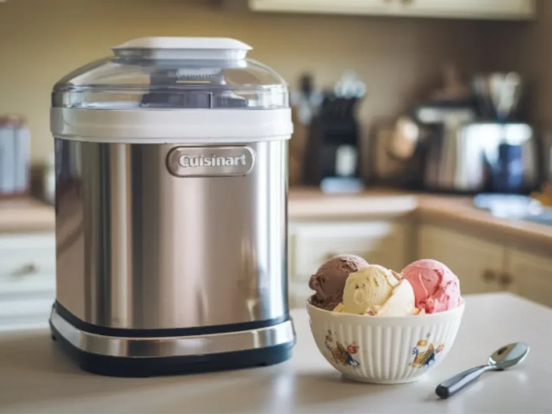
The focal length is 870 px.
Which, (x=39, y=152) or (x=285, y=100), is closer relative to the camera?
(x=285, y=100)

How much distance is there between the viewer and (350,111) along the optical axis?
2983mm

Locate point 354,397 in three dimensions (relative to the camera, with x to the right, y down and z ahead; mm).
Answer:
(87, 213, 965)

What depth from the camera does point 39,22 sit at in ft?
9.26

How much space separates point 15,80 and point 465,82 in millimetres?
1648

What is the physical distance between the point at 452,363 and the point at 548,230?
1150 mm

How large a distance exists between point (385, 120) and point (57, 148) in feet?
7.28

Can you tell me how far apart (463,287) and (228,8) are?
1.23 metres

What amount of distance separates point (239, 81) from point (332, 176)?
1.86 meters

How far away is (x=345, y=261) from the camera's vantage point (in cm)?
105

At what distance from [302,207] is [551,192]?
2.63 feet

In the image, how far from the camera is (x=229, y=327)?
108 centimetres

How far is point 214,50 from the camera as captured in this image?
44.2 inches

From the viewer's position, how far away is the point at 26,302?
90.1 inches

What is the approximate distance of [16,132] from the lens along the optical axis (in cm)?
263

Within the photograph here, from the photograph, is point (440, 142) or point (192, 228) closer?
point (192, 228)

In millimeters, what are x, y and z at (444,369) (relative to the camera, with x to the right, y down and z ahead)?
(207, 200, 1063)

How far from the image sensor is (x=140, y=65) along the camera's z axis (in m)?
1.14

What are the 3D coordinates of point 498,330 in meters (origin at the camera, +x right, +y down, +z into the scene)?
(0.32, 0.18, 1.26)

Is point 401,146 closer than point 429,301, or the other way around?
point 429,301

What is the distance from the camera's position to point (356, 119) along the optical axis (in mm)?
2987
